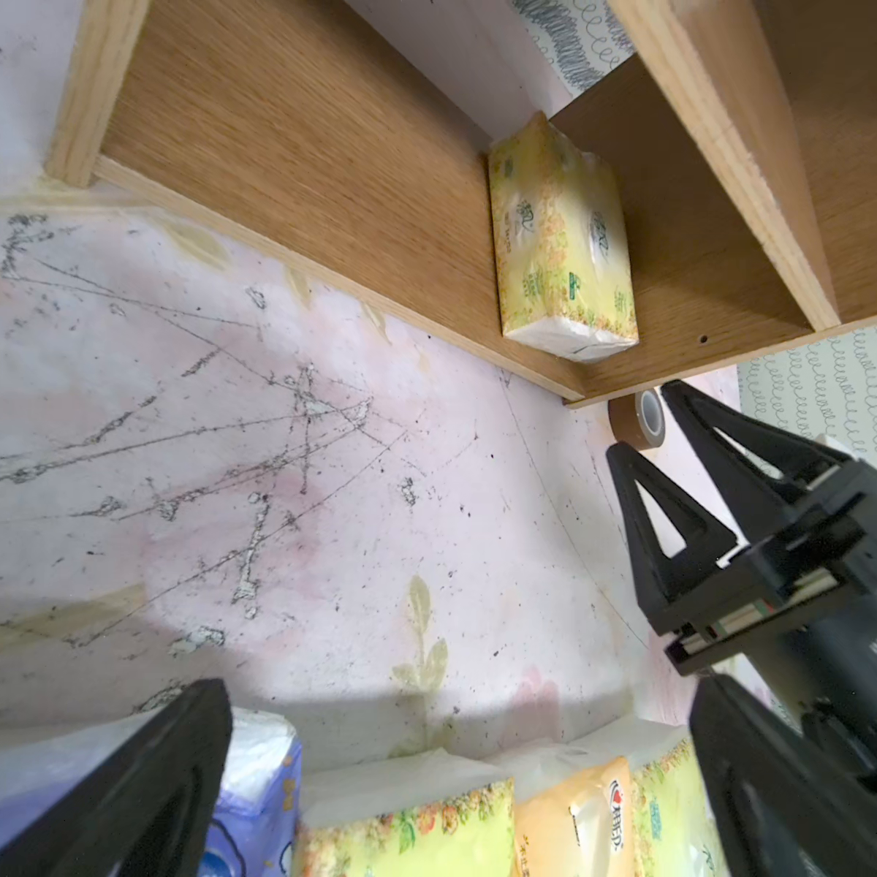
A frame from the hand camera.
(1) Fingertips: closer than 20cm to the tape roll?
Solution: No.
